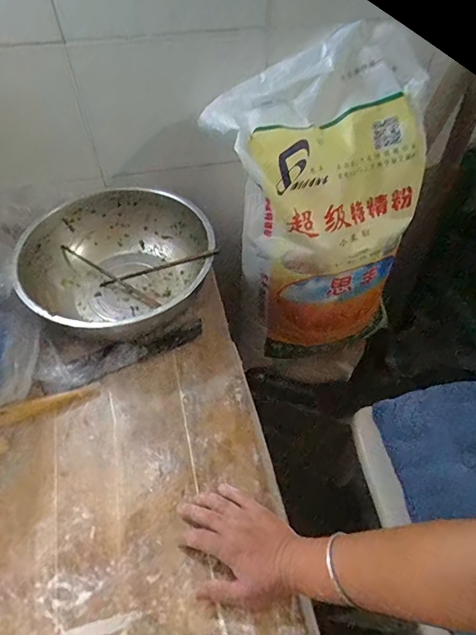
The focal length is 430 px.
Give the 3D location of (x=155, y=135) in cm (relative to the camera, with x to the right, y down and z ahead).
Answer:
(-16.9, -37.2, 88.4)

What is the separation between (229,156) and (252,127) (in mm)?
63

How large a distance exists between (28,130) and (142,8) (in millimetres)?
295

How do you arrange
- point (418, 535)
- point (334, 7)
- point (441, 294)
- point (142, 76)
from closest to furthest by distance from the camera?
point (418, 535) → point (334, 7) → point (142, 76) → point (441, 294)

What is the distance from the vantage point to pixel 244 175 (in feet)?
2.529

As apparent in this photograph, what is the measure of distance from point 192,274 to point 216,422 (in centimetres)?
28.1

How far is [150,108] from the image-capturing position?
0.851 meters

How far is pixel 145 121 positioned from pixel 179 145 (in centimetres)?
8.8

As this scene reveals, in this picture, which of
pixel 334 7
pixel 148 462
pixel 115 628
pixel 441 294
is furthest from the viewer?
pixel 441 294

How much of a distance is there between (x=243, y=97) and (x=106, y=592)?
30.64 inches

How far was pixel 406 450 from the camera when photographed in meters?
0.822

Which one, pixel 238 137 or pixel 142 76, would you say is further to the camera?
pixel 142 76

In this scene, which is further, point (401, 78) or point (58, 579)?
point (401, 78)

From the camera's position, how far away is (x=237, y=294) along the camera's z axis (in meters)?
1.008

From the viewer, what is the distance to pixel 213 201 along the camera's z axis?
35.30 inches

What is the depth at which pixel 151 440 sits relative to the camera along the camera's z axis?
600 mm

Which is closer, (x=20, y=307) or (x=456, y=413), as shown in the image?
(x=20, y=307)

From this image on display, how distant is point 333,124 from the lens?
2.546ft

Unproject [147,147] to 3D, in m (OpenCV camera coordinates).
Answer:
(-0.191, -0.361, 0.912)

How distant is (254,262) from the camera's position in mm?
904

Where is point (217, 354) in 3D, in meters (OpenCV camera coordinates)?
(-0.032, 0.059, 0.679)

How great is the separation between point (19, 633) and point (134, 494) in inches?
7.00

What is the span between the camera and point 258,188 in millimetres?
770
